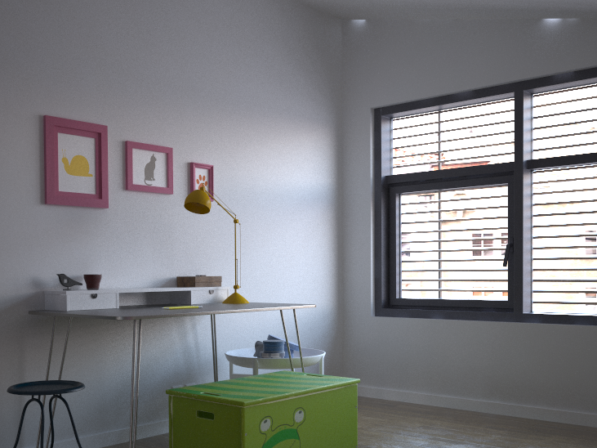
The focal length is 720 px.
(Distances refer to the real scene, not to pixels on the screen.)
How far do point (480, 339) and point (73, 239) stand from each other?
106 inches

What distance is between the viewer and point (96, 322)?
3.77 m

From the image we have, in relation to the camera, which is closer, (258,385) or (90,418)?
(258,385)

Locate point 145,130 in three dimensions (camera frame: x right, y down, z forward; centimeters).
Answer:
(-86, -53, 411)

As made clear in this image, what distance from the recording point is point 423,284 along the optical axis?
17.3ft

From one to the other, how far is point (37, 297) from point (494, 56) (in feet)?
10.5

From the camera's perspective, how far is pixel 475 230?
5040mm

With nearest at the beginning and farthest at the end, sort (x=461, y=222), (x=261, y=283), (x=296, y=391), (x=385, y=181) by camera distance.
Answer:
(x=296, y=391) < (x=261, y=283) < (x=461, y=222) < (x=385, y=181)

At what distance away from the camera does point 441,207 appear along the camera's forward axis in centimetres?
521

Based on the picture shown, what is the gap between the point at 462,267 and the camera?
16.7 ft

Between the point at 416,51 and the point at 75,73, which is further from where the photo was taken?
the point at 416,51

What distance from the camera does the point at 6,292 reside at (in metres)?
3.39

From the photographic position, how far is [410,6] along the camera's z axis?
16.0ft

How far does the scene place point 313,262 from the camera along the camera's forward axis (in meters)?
5.24

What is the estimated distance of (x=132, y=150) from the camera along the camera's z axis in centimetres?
402

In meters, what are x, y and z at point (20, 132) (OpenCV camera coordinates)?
(-1.35, -0.45, 3.51)

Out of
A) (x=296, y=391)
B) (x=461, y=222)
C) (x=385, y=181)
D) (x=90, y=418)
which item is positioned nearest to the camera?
(x=296, y=391)

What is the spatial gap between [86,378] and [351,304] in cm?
232

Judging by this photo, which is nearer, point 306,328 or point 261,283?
point 261,283

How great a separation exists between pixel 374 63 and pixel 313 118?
615 mm

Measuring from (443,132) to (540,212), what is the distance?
0.92 m

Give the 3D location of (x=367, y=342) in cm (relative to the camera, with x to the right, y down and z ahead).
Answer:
(51, 88, 534)

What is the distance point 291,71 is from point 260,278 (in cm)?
147
